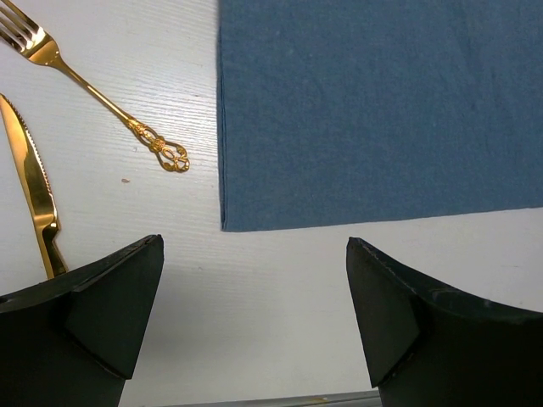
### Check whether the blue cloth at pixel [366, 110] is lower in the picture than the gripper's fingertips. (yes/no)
No.

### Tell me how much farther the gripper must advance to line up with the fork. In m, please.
It's 0.191m.

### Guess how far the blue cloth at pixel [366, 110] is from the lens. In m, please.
0.363m.

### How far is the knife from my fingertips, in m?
roughly 0.229m

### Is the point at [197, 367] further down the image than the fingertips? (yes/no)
Yes.

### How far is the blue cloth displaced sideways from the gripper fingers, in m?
Roughly 0.115m right.

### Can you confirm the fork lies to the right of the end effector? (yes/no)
no

